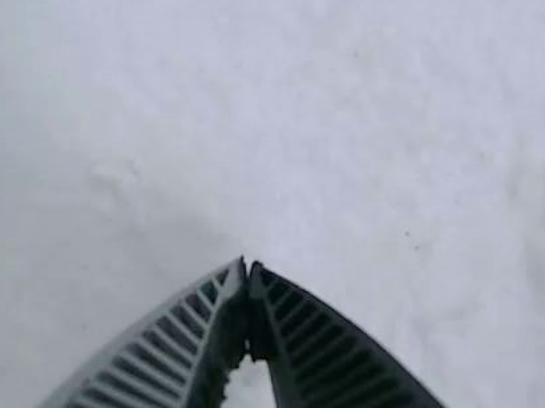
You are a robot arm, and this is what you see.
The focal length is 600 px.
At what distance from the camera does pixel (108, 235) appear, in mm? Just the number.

135

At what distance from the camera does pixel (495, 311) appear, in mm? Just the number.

130

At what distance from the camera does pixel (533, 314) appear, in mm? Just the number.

129

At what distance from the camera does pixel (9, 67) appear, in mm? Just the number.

132

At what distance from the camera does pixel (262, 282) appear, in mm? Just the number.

121

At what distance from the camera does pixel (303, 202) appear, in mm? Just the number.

130

